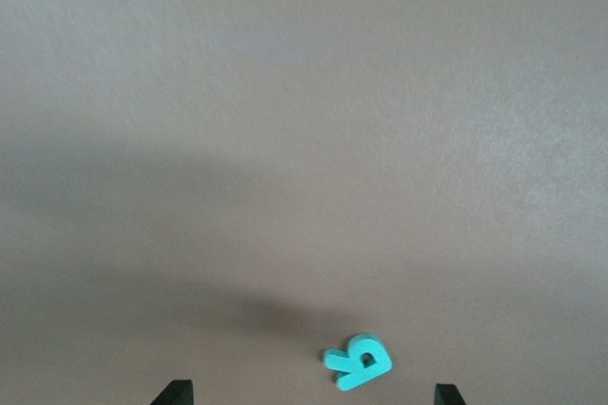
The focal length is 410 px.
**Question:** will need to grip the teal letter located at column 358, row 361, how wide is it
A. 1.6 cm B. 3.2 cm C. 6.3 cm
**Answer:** B.

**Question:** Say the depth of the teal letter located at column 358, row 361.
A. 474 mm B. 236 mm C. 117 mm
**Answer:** B.

